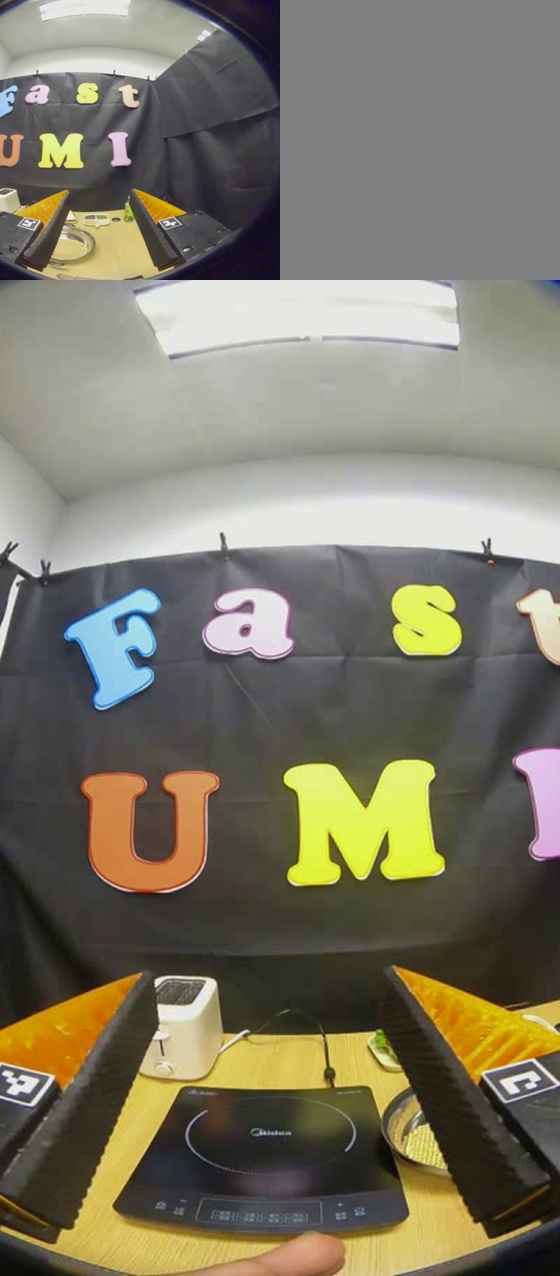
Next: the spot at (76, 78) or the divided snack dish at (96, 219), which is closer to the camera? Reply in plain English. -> The divided snack dish at (96, 219) is in front.
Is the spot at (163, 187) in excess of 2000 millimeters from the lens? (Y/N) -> N.
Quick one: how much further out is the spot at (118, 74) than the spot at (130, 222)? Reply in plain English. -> 736 millimeters.
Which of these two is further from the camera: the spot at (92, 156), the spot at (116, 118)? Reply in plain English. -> I think the spot at (116, 118).
